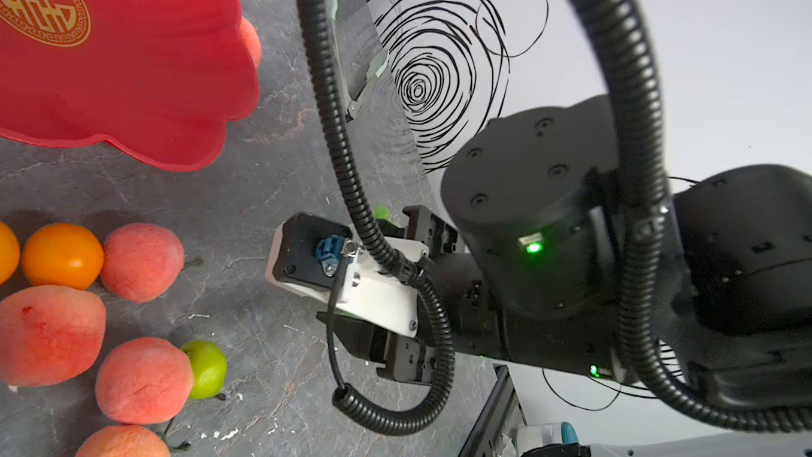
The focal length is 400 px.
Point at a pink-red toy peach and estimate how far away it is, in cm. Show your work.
Position in the image: (144, 248)
Edge pixels: (138, 302), (147, 224)
Size in pixels = √((147 − 138)² + (302 − 224)²) = 79 px
Physical size ≈ 4.0 cm
Depth = focal length × physical size / size in pixels = 400 × 4.0 / 79 = 20.3 cm
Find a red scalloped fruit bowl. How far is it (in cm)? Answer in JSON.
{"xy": [48, 6], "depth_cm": 24.3}
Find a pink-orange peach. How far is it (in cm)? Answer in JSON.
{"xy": [48, 323], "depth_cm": 16.5}
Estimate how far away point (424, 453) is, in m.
0.44
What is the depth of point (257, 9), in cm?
43.5
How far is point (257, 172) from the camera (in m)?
0.36
